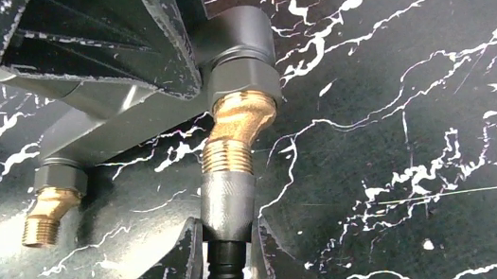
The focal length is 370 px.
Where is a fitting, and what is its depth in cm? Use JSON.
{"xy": [55, 200], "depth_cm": 22.7}
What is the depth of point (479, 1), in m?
0.207
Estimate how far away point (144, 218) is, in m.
0.232
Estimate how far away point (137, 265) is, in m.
0.225
